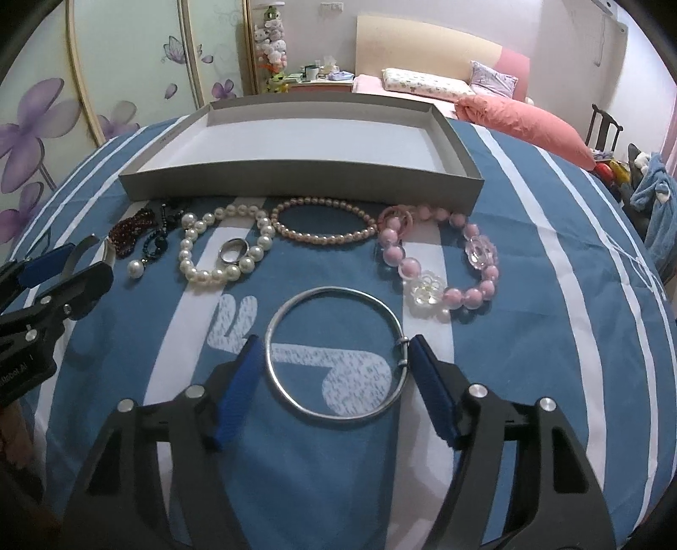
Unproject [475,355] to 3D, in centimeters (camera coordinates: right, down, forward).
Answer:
(7.4, 4.3, 12.1)

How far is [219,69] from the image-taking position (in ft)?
4.053

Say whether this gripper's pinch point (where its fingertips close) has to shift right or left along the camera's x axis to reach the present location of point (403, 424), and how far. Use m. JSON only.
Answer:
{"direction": "right", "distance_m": 0.029}

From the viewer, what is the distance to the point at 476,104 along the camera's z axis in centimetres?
92.3

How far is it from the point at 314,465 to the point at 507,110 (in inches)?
52.49

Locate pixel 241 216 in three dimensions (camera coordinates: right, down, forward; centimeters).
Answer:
(-7.2, -4.5, 18.3)

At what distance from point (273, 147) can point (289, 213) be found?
0.115 meters

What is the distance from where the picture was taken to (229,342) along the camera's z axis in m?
0.126

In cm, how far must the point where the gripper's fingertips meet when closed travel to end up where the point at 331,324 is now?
1.3

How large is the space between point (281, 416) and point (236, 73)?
2.264 m

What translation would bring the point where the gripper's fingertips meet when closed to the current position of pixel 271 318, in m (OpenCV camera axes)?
(-0.037, -0.014, 0.005)

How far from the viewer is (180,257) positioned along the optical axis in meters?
0.152

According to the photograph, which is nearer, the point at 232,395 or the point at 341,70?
the point at 232,395

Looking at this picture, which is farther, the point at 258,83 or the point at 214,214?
the point at 258,83

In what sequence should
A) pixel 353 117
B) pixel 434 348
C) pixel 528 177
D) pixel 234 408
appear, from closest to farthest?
1. pixel 234 408
2. pixel 434 348
3. pixel 528 177
4. pixel 353 117

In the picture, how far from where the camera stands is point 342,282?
0.149m

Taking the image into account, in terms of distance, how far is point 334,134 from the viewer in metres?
0.266

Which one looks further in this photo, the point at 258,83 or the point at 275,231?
the point at 258,83

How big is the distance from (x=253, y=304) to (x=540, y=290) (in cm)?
19.1

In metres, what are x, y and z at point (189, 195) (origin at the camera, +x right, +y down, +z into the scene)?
(-0.131, -0.072, 0.196)

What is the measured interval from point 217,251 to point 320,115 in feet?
0.821

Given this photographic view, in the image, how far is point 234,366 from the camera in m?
0.087

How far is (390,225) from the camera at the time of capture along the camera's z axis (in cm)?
16.5

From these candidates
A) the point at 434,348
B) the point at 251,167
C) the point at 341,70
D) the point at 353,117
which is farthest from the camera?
the point at 341,70

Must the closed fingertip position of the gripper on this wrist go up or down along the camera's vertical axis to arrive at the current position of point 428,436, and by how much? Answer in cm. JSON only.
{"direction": "down", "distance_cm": 3.7}

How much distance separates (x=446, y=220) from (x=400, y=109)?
0.213 metres

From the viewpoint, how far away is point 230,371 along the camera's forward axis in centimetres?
8.4
